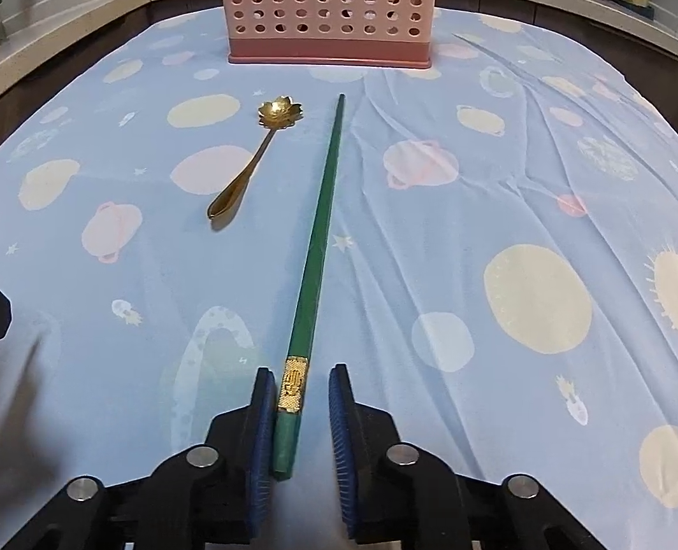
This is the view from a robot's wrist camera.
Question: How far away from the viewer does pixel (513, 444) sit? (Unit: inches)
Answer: 4 inches

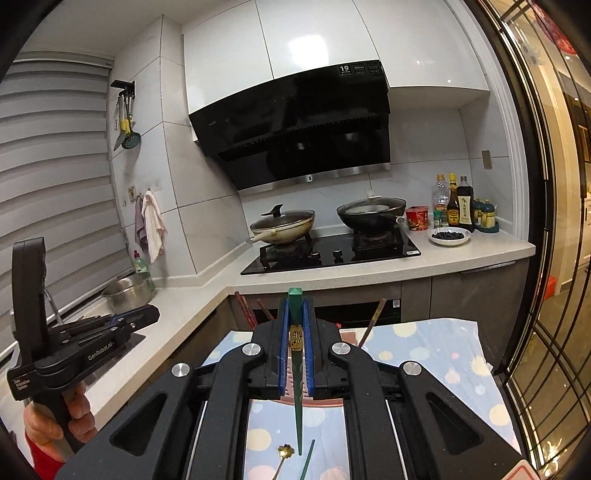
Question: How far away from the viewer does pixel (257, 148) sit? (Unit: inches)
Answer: 42 inches

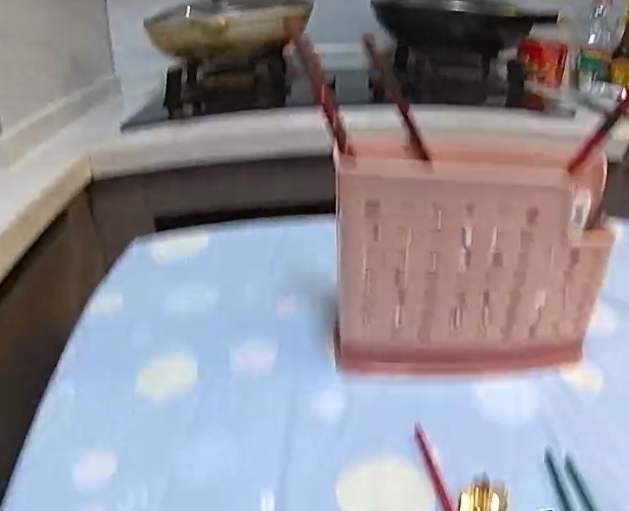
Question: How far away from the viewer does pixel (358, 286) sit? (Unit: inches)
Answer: 13 inches

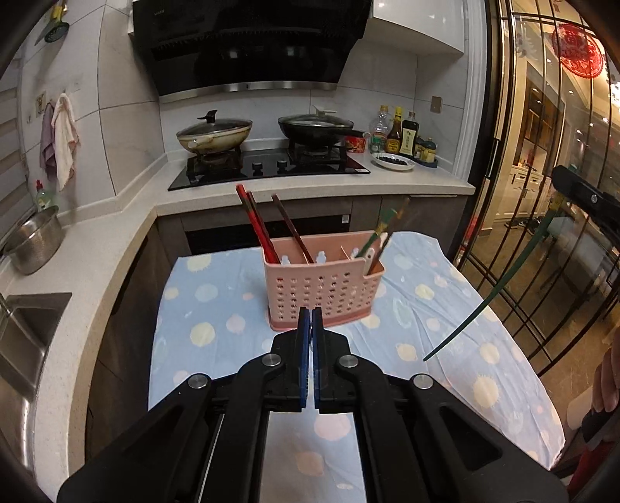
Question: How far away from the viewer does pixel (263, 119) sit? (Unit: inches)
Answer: 42 inches

